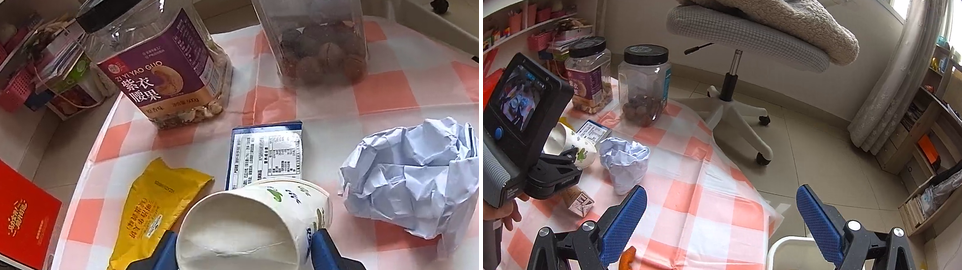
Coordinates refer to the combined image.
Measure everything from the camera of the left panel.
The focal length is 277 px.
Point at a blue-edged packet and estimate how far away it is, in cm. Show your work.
Pixel: (265, 154)
Edge pixels: (229, 159), (302, 152)
Size in the image = sqrt((302 - 229)^2 + (159 - 152)^2) = 73 px
True size: about 5.6 cm
Depth = focal length * true size / size in the image = 277 * 5.6 / 73 = 21.2 cm
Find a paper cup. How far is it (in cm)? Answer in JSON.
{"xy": [252, 244], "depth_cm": 11.0}
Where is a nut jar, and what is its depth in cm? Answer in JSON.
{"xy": [306, 1], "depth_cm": 18.5}
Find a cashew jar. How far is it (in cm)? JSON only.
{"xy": [158, 55], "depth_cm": 21.1}
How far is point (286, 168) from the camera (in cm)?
19.7
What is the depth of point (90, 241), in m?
0.266
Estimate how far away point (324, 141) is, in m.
0.220
